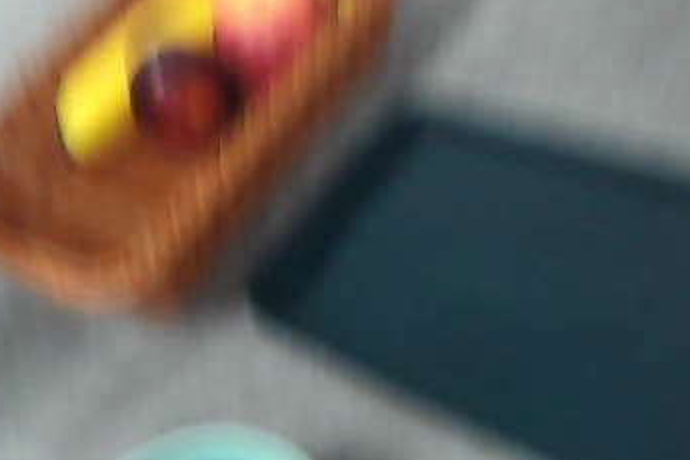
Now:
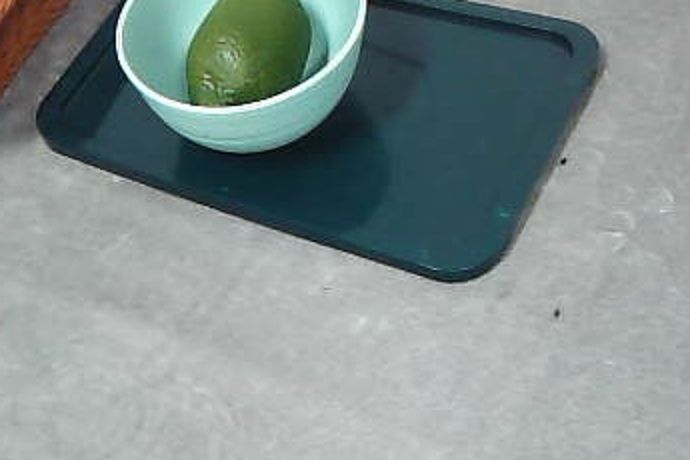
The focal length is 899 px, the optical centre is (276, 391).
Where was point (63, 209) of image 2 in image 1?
[264, 397]
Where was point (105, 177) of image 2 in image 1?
[311, 364]
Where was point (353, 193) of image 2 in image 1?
[595, 414]
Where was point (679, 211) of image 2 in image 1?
out of view
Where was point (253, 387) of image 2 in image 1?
out of view
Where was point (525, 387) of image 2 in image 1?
out of view
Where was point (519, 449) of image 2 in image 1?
out of view
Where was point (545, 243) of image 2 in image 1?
out of view
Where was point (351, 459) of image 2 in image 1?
out of view
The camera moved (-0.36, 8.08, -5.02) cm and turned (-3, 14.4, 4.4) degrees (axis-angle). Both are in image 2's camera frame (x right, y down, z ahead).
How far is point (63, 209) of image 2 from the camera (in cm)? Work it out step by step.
In image 1: (264, 397)
Lens distortion: small
With the camera's turn undone = (264, 397) rotated by (3, -14.4, -4.4) degrees = (31, 359)
Disparity in y = 359 − 209 = 150 px
Pixels from centre = 359 − 391 = -32 px
Depth = (focal length × move down − pixels from centre × move ahead) / disparity = (899 × 8.08 − (-32) × (-5.02)) / 150 = (7263.92 − 160.64) / 150 = 7103.28 / 150 = 47.4 cm
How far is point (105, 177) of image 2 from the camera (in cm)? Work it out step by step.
In image 1: (311, 364)
Lens distortion: small
With the camera's turn undone = (311, 364) rotated by (3, -14.4, -4.4) degrees = (78, 322)
Disparity in y = 322 − 177 = 145 px
Pixels from centre = 322 − 391 = -69 px
Depth = (focal length × move down − pixels from centre × move ahead) / disparity = (899 × 8.08 − (-69) × (-5.02)) / 145 = (7263.92 − 346.38) / 145 = 6917.54 / 145 = 47.7 cm
